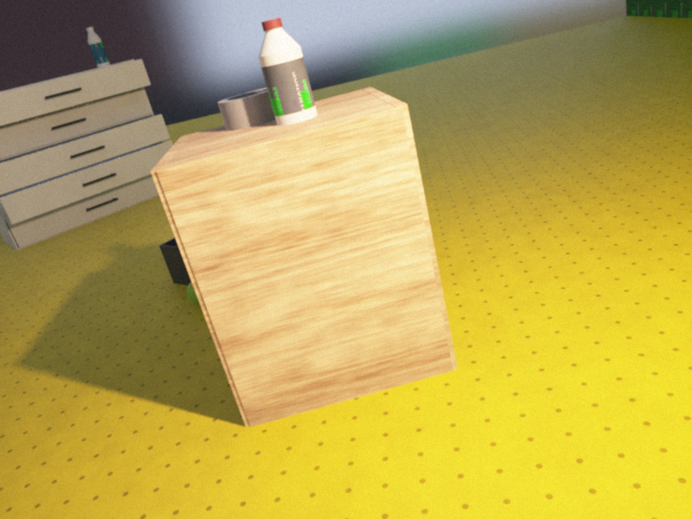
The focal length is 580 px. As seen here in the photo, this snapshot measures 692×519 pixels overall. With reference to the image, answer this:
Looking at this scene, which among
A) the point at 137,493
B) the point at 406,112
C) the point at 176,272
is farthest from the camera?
the point at 176,272

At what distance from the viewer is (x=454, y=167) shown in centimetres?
209.2

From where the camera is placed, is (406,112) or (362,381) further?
(362,381)

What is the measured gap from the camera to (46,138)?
2.490 meters

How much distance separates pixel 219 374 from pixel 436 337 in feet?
1.490

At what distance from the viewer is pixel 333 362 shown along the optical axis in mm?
940

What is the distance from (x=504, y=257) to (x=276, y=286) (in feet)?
2.123

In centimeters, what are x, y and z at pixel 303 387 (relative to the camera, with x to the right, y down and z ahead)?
(-7.0, 21.1, 95.0)

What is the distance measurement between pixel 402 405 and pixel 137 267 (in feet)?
4.101

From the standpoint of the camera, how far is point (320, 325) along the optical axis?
91.3 centimetres

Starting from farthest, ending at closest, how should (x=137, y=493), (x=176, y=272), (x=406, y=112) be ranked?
(x=176, y=272) > (x=137, y=493) > (x=406, y=112)

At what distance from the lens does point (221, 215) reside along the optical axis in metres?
0.831

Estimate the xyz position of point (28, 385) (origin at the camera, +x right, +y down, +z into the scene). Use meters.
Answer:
(-0.712, 0.282, 1.297)

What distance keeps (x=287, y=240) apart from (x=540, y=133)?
5.520 feet

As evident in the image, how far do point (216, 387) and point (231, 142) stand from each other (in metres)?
0.484

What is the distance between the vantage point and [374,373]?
0.957 m

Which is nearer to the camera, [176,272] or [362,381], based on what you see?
[362,381]

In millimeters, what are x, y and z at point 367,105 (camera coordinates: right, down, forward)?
(32, -235, 887)

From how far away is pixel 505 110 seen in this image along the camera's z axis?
2783mm

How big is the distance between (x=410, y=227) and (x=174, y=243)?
3.238ft

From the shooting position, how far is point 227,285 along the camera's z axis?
34.25 inches

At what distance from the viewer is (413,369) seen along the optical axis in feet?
3.164

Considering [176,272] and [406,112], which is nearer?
[406,112]
